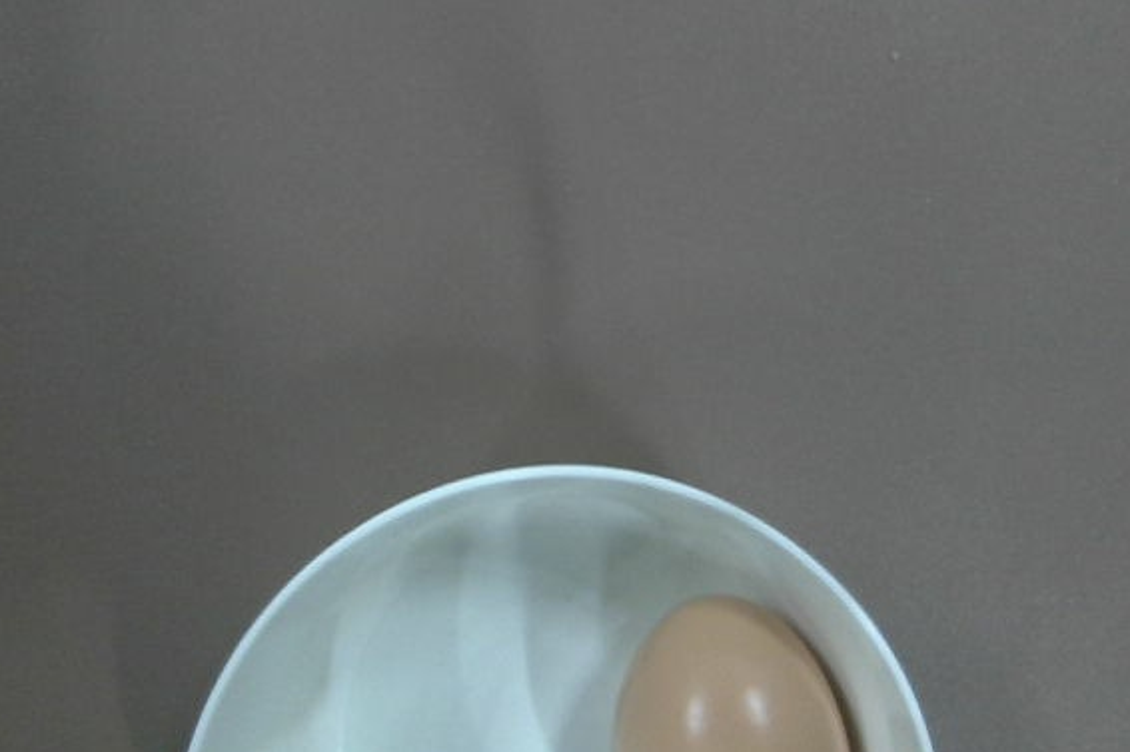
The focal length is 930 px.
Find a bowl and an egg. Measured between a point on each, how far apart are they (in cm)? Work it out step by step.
Bowl: at (462, 637), depth ≈ 18.6 cm
Egg: at (727, 697), depth ≈ 16.2 cm
Gap in the image plane ≈ 4.9 cm
Depth gap = 18.6 − 16.2 = 2.4 cm
Total distance = √(gap in the image plane² + depth gap²) = √(4.9² + 2.4²) = 5.5 cm
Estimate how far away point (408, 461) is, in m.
0.19
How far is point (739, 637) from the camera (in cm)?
16.9
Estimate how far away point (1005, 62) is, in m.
0.20
